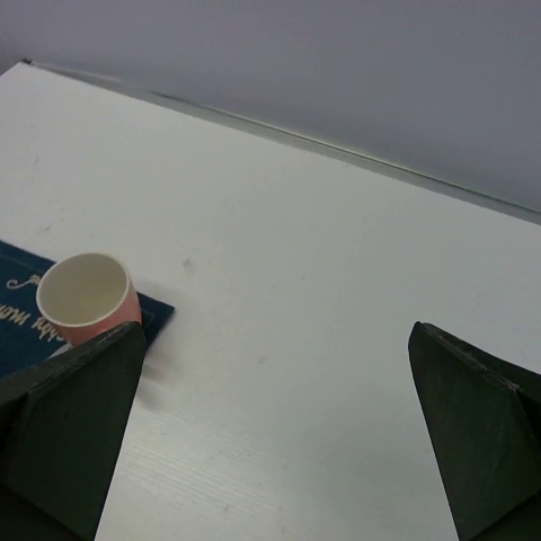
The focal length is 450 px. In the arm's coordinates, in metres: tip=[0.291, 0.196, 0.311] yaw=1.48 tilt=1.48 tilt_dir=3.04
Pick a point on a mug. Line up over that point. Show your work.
Mug: at (87, 295)
Where the gripper would land: (265, 490)
Gap right in the image: about -0.178 m
Gap up in the image: about 0.161 m
Image right, in the arm's axes = (cos(yaw), sin(yaw)) = (cos(1.48), sin(1.48)) = (0.091, 0.996)
Image up, in the arm's axes = (-sin(yaw), cos(yaw)) = (-0.996, 0.091)
Move = gap right * image right + gap up * image up = -0.178 * (0.091, 0.996) + 0.161 * (-0.996, 0.091) = (-0.177, -0.163) m
New position = tip + move = (0.291, 0.196) + (-0.177, -0.163) = (0.114, 0.033) m
Distance to move = sqrt((-0.177)^2 + (-0.163)^2) = 0.241 m
Lined up to begin with (within 0.02 m)? 0.241 >= 0.02, so no
